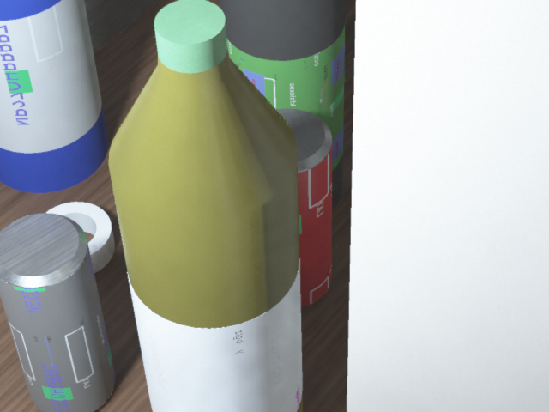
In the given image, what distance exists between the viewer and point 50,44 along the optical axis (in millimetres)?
818

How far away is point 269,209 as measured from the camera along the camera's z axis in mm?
585

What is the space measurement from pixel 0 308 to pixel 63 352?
0.128m

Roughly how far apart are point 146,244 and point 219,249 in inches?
1.41

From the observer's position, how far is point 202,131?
558 millimetres

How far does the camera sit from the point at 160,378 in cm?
68.2

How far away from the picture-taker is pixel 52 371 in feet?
2.423

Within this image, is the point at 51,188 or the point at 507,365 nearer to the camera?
the point at 507,365

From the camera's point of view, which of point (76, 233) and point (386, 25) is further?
point (76, 233)

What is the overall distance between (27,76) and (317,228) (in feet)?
0.702

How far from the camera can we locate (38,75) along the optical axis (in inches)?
32.65

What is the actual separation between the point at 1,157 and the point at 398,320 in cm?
49.9

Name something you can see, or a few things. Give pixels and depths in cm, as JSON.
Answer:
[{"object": "can", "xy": [55, 313], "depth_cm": 70.1}]

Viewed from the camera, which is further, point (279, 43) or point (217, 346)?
point (279, 43)

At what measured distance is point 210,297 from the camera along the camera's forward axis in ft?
2.006

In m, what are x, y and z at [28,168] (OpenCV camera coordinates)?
(-0.169, -0.026, 0.889)

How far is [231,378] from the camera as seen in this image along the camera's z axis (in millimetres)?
662

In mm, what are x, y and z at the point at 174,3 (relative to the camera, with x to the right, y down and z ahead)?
(-43, -87, 552)
